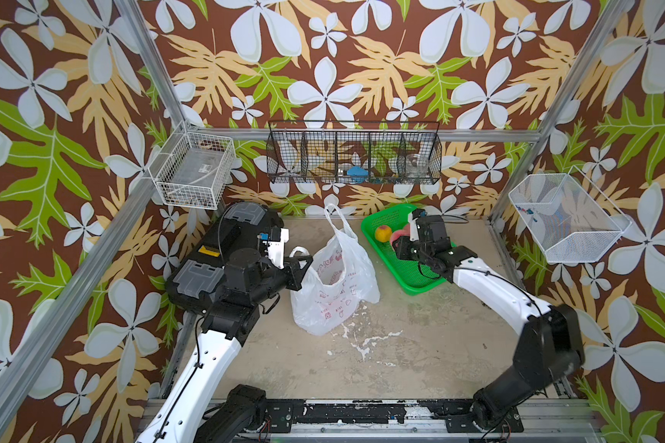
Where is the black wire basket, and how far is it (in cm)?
(320, 152), 98.7 cm
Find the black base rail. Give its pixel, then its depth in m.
(456, 415), 0.755 m
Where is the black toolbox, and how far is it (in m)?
(245, 223), 0.969 m
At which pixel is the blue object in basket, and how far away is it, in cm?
(357, 174), 96.6 cm
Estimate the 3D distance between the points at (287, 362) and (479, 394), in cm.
52.6
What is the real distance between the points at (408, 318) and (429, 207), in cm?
53.1
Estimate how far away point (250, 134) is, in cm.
94.9
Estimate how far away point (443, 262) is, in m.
0.629
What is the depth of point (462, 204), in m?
1.219
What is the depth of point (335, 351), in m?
0.871
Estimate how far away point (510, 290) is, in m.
0.521
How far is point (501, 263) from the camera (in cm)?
110.5
